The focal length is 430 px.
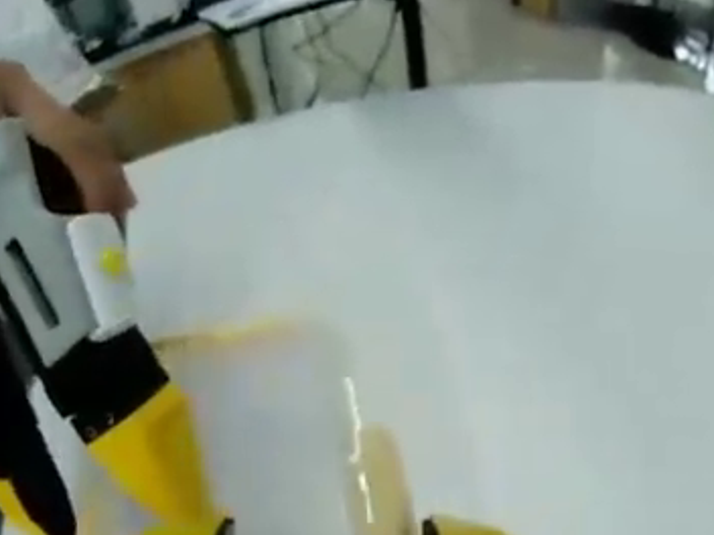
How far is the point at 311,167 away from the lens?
401 mm

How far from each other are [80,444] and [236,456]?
11.4 centimetres

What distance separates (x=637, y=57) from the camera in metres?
3.026

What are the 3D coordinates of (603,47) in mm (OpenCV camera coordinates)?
(2323, -2146, 3182)

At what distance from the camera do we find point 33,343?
0.083m

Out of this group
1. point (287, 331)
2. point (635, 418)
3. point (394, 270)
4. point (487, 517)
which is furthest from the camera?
point (394, 270)

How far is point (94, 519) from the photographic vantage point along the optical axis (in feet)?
0.576

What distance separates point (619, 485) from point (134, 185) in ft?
1.734

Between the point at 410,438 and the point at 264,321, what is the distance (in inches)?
4.73

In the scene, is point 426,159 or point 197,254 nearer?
point 197,254

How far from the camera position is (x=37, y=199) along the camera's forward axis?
8.2 cm

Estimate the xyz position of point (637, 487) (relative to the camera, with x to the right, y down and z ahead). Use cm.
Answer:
(14.1, 9.9, 15.7)

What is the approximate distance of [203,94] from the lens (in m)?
1.613

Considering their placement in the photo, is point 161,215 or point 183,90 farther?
point 183,90

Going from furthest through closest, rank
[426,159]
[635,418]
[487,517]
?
[426,159], [635,418], [487,517]

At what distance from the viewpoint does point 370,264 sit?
0.291 metres

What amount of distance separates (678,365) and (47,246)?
0.296m

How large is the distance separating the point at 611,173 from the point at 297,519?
37.6 centimetres

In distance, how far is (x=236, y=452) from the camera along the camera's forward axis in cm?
20.2

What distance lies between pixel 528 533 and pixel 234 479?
0.146 metres

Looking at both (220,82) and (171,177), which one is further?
(220,82)

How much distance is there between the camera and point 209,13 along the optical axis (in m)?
0.522

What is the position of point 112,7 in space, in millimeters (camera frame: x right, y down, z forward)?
(-1647, -1960, 2303)
